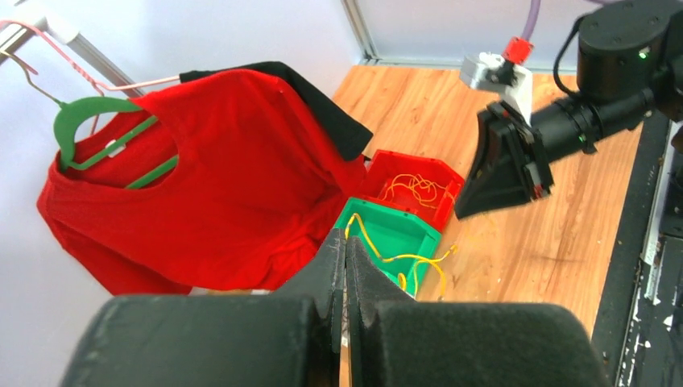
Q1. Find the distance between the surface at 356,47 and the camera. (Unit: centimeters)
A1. 103.4 centimeters.

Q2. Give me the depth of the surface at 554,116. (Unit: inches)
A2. 13.3 inches.

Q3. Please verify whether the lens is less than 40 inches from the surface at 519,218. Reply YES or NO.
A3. YES.

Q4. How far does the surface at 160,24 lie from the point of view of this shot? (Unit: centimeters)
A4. 59.3 centimeters.

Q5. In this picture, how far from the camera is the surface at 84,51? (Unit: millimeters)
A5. 400 millimeters.

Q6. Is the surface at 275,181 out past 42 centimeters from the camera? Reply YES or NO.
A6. YES.

